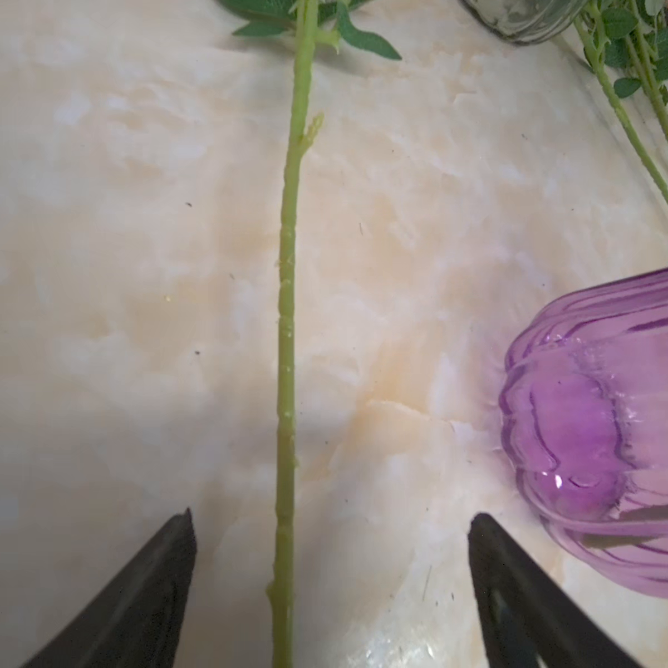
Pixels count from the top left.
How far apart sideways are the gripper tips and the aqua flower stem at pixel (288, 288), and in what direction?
Left 0.016 meters.
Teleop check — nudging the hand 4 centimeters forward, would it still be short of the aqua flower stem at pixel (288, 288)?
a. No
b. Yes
b.
